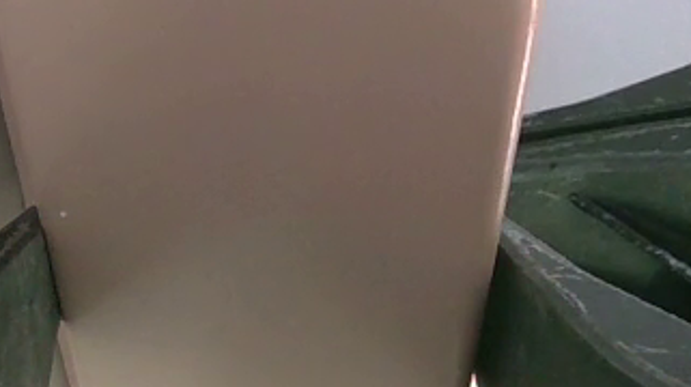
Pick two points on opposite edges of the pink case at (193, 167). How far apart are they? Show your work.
Actual span ~ 7.3 cm
Edges: (11, 137), (499, 219)
Apparent span = sqrt((499 - 11)**2 + (219 - 137)**2) = 495 px
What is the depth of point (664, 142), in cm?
17.0
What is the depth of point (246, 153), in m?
0.12
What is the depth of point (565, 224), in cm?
18.2
